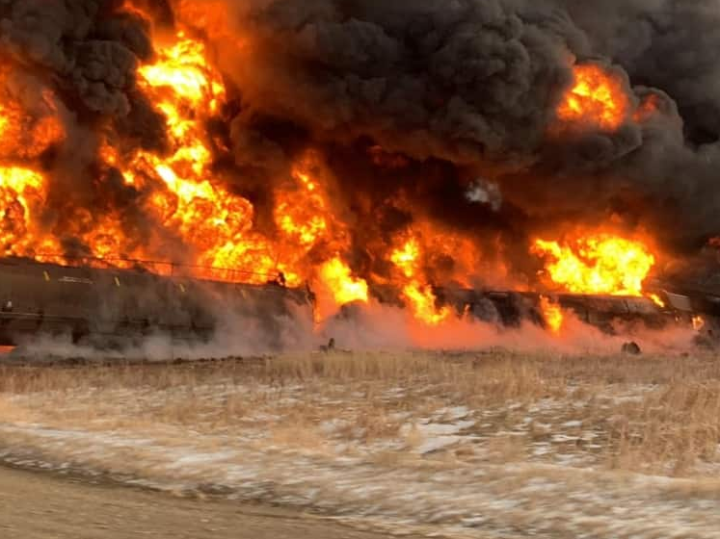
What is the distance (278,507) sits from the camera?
12125 millimetres

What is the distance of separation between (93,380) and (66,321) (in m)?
10.9

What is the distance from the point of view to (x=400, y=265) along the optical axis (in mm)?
56338

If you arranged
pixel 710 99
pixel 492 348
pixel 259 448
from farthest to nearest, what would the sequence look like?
pixel 710 99, pixel 492 348, pixel 259 448

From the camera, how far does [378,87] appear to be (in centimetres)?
4685

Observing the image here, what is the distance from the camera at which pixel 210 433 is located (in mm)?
18435

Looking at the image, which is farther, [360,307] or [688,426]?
[360,307]

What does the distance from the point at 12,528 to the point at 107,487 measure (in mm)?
3111

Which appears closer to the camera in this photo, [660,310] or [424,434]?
[424,434]

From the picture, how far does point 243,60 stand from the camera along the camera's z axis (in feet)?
172

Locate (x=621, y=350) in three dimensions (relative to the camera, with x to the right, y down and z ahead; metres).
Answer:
(8.96, 2.79, 41.17)

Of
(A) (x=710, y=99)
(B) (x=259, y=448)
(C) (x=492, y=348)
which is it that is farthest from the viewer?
(A) (x=710, y=99)

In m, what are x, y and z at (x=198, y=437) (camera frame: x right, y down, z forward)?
(-2.31, 2.40, 17.07)

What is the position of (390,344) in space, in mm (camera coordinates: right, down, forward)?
(1208, 2926, 46949)

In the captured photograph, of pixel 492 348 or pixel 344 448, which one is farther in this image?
pixel 492 348

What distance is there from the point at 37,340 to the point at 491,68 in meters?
19.4

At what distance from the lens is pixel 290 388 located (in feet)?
83.3

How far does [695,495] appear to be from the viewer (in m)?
11.3

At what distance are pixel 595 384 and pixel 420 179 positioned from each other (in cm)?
3409

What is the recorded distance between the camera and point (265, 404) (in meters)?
22.6

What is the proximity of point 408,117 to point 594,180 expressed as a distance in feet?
26.9

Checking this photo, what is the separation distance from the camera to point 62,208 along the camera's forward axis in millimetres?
48976

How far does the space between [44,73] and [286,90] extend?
10031mm
